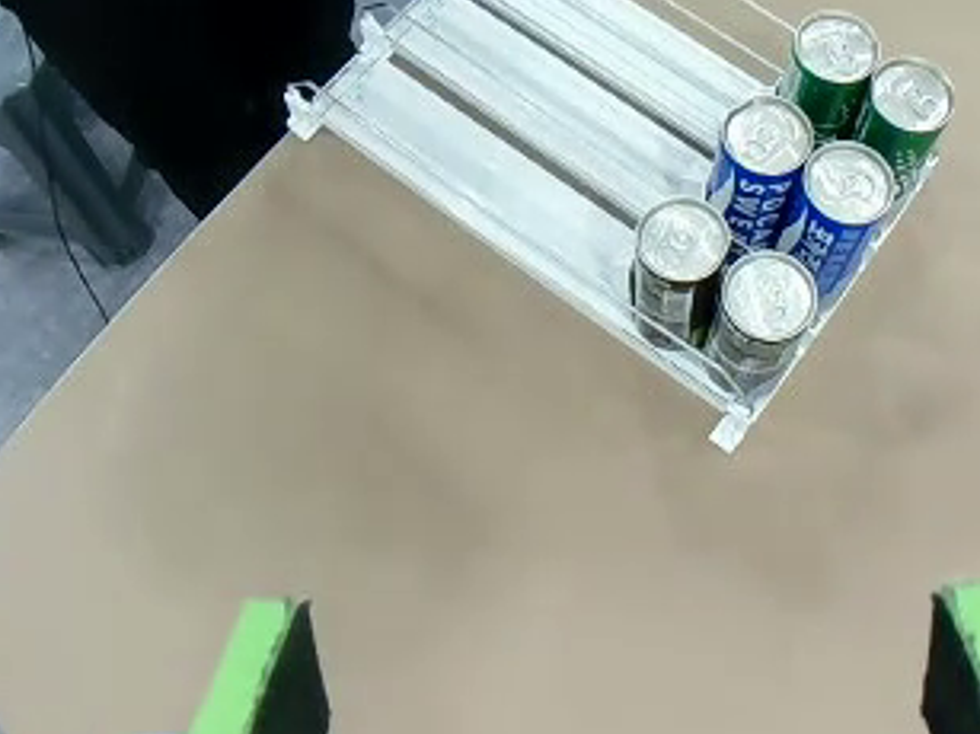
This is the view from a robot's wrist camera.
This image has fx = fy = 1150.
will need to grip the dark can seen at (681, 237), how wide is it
~1.8 in
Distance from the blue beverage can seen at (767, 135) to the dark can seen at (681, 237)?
~3.0 in
